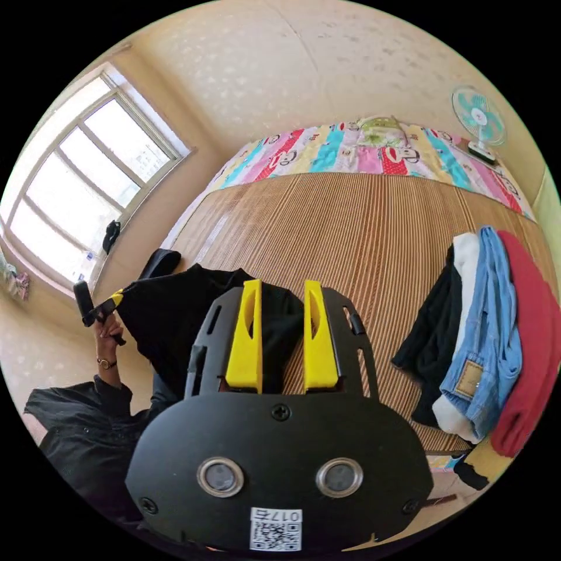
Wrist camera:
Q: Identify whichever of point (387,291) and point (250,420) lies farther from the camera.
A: That would be point (387,291).
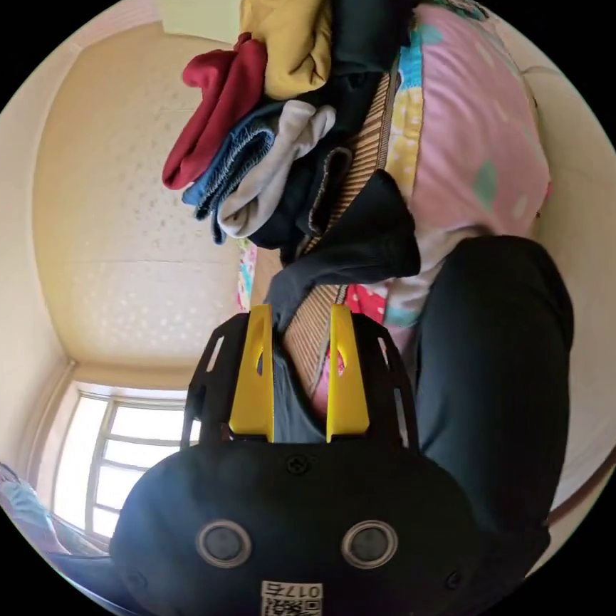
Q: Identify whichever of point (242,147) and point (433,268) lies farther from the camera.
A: That would be point (242,147).
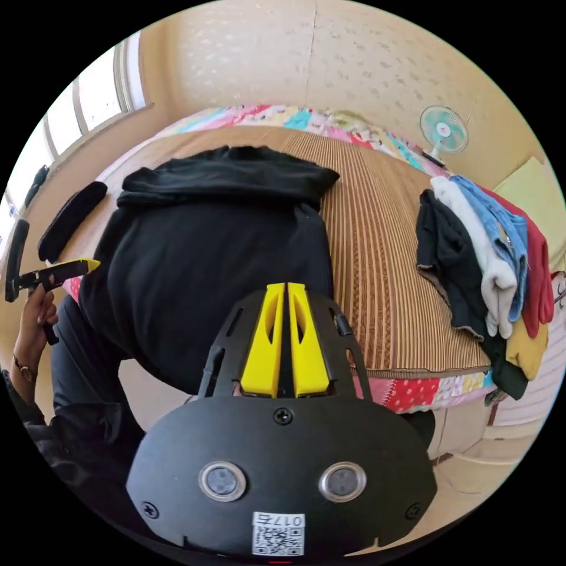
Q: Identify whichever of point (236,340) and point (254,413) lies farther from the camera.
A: That would be point (236,340).
